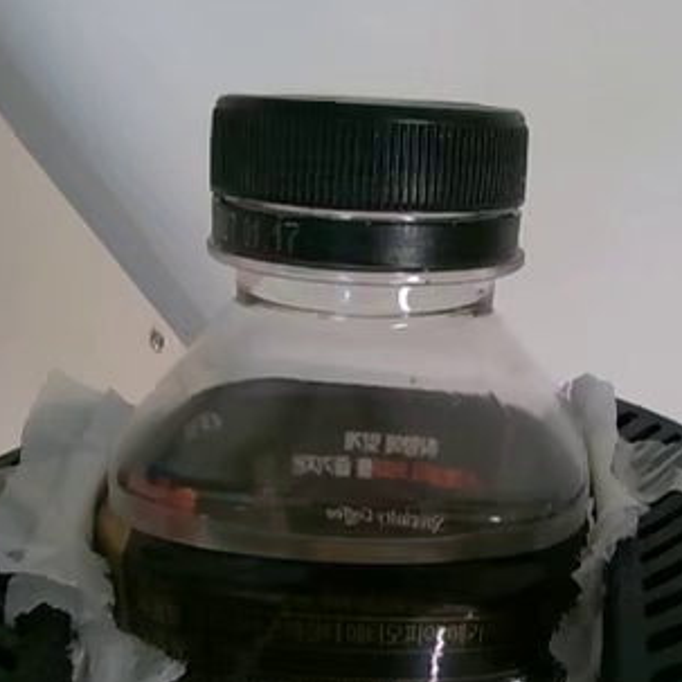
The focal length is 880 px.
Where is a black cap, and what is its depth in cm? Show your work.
Position in the image: (325, 183)
Edge pixels: (212, 177), (522, 192)
Size in the image = sqrt((522 - 212)^2 + (192 - 177)^2) = 310 px
Physical size ≈ 3.6 cm
Depth = focal length * physical size / size in the image = 880 * 3.6 / 310 = 10.2 cm
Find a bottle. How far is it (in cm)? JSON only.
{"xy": [345, 514], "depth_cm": 9.1}
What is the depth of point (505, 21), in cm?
40.2
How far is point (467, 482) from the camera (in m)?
0.094
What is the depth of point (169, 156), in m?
0.519
